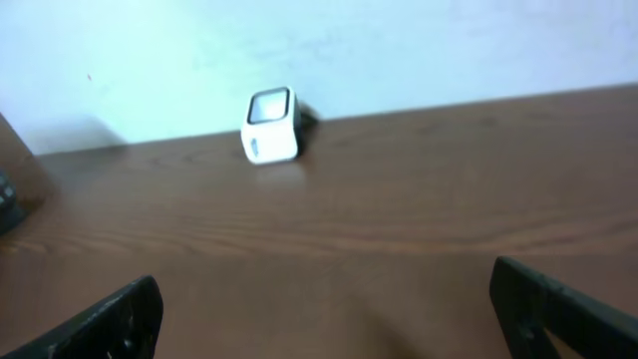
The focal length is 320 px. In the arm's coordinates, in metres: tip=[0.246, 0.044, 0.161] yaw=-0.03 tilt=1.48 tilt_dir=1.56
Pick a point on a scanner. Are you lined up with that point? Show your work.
Scanner: pixel (269, 126)
Going straight down, the gripper lands: below the image
Gap right in the image ≈ -0.091 m
Gap up in the image ≈ 0.399 m
Image right, in the arm's axes = (cos(yaw), sin(yaw)) = (cos(-0.03), sin(-0.03)) = (1.000, -0.030)
Image up, in the arm's axes = (-sin(yaw), cos(yaw)) = (0.030, 1.000)
Move = gap right × image right + gap up × image up = -0.091 × (1.000, -0.030) + 0.399 × (0.030, 1.000) = (-0.079, 0.402) m
Goal = tip + move = (0.246, 0.044) + (-0.079, 0.402) = (0.167, 0.446) m
Distance to move = √((-0.079)² + 0.402²) = 0.410 m
Lined up (within 0.02 m)? 0.410 ≥ 0.02, so no
